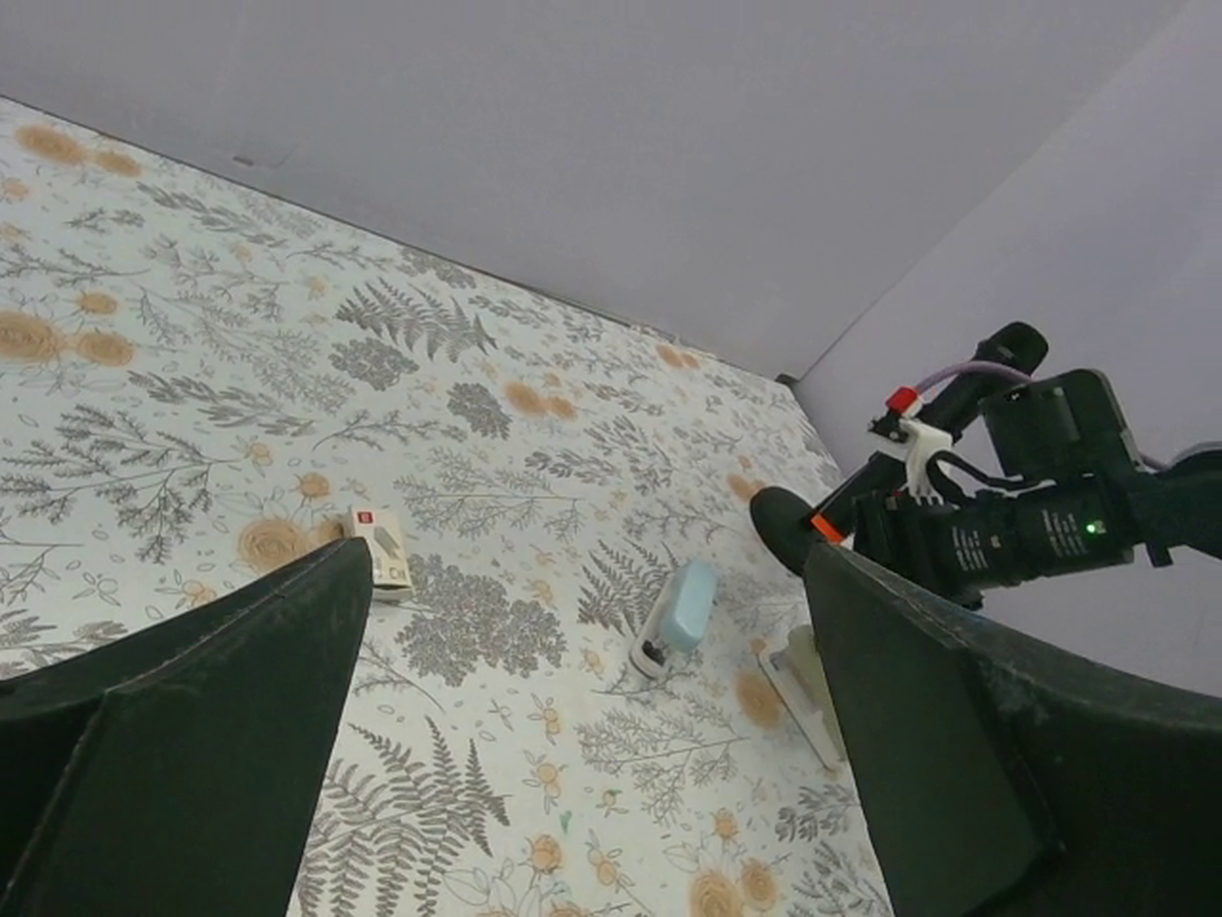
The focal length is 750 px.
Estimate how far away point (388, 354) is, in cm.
58.9
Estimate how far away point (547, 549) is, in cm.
54.8
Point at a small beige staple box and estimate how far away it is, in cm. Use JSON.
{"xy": [396, 574], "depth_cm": 43.0}
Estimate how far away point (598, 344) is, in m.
0.81
